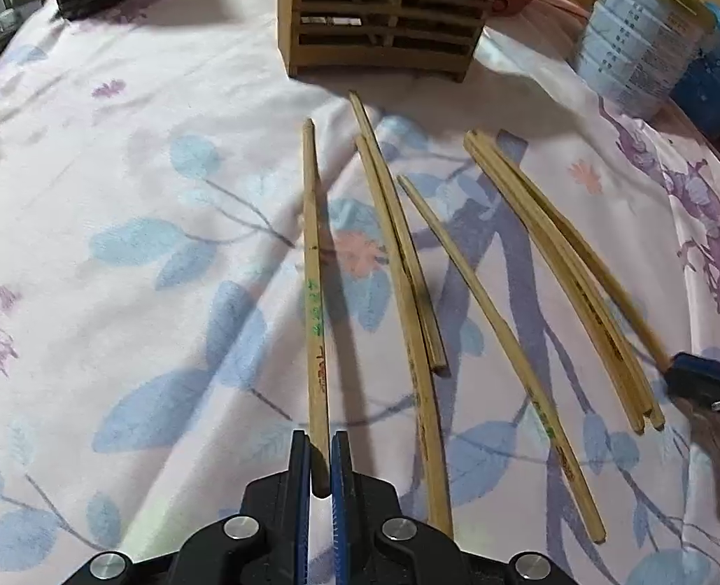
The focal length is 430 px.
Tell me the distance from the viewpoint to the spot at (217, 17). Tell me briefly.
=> 0.315 meters or so.
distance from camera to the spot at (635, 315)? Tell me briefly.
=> 0.220 meters, roughly.
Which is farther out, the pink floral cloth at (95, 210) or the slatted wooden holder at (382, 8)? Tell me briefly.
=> The slatted wooden holder is the farther one.
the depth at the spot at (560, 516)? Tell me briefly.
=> It's about 0.154 meters away.
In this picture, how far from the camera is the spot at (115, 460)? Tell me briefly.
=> Estimated at 0.132 meters.
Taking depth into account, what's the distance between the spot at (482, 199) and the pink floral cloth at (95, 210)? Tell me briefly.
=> I'd say 0.211 meters.
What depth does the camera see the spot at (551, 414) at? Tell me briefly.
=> The depth is 0.174 meters.
